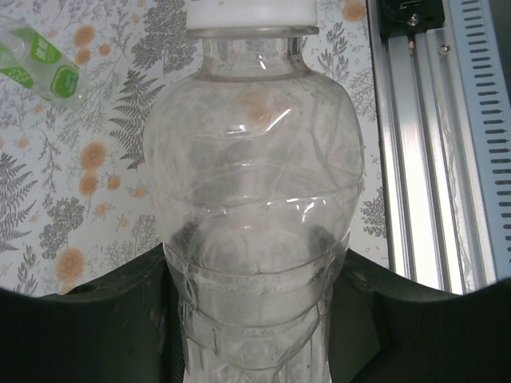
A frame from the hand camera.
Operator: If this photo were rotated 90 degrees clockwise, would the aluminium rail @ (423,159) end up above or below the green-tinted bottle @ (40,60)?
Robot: below
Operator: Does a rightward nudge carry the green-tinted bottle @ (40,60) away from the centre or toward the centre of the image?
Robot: toward the centre
